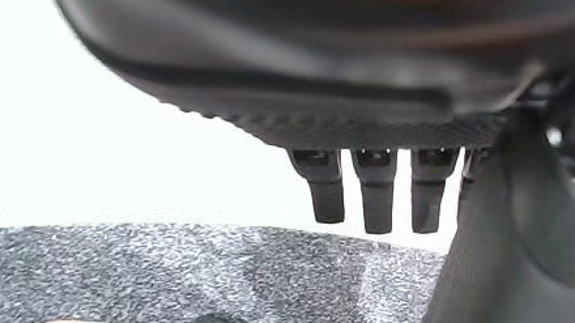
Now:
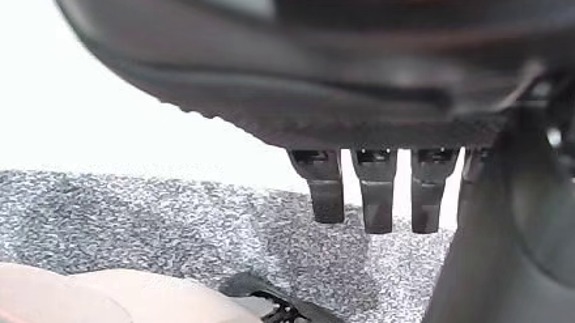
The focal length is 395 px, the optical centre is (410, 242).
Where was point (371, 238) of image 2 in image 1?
[342, 264]
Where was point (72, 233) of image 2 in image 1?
[17, 291]
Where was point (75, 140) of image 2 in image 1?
[16, 192]
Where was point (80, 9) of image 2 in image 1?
on the gripper
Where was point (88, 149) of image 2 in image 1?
[31, 201]
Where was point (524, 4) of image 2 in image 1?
on the gripper
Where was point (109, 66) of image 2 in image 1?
on the gripper
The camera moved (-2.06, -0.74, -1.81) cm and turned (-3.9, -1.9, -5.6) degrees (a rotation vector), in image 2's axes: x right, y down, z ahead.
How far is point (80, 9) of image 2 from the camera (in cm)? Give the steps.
Same point in image 1: it moves with the camera, so can't triangulate
Depth ≈ 4.8 cm
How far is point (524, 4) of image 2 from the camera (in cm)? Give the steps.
Same point in image 1: it moves with the camera, so can't triangulate
Depth ≈ 4.5 cm
